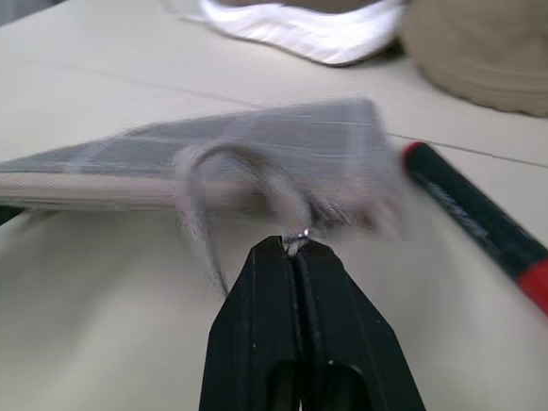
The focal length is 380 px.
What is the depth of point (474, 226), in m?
0.173
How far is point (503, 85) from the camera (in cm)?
24.1
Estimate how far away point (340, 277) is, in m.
0.073
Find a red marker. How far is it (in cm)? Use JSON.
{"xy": [477, 221], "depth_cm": 17.3}
